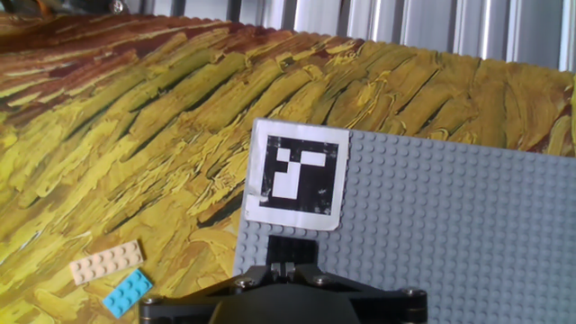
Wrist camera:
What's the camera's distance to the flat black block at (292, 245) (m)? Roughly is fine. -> About 0.28m from the camera.
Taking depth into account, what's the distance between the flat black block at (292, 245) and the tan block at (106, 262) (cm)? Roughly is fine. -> That's roughly 13cm.
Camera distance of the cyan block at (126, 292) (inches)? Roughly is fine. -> Somewhere near 11in.
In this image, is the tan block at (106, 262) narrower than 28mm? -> yes
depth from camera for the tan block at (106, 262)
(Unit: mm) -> Close to 277mm.
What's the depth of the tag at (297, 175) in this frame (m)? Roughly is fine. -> Around 0.28m.
